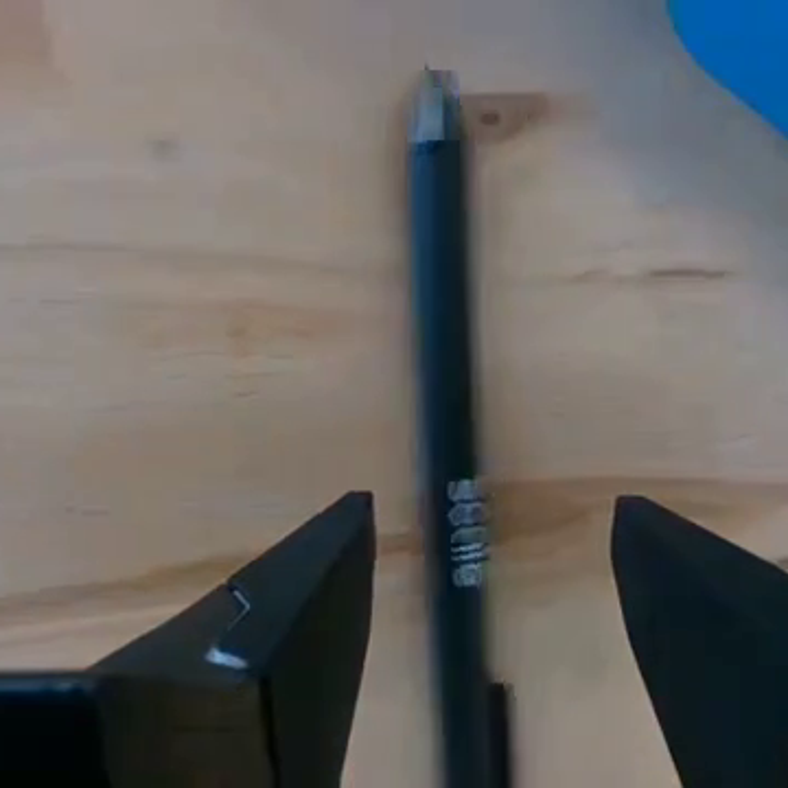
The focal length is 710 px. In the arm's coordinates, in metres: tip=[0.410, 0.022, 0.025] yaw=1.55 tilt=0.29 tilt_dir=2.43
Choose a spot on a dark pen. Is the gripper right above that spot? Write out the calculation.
Dark pen: at (443, 375)
Where the gripper would land: (475, 501)
Offset right in the image ≈ -0.005 m
Offset up in the image ≈ 0.022 m
Image right, in the arm's axes = (cos(yaw), sin(yaw)) = (cos(1.55), sin(1.55)) = (0.021, 1.000)
Image up, in the arm's axes = (-sin(yaw), cos(yaw)) = (-1.000, 0.021)
Move = offset right × image right + offset up × image up = -0.005 × (0.021, 1.000) + 0.022 × (-1.000, 0.021) = (-0.022, -0.005) m
New position = tip + move = (0.410, 0.022) + (-0.022, -0.005) = (0.388, 0.017) m
Distance to move = √((-0.022)² + (-0.005)²) = 0.023 m
Lined up (within 0.02 m)? 0.023 ≥ 0.02, so no
